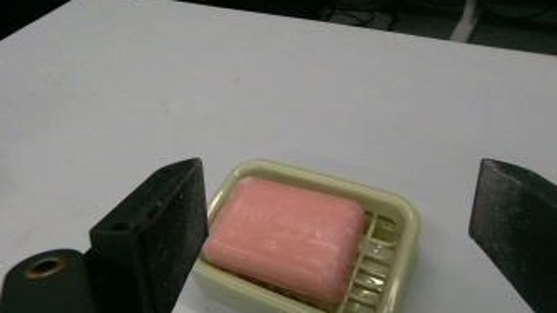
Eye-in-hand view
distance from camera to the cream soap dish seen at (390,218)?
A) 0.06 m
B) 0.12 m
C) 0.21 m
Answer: C
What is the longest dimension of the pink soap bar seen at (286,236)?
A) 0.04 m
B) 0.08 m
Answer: B
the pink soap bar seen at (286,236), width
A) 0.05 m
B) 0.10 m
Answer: A
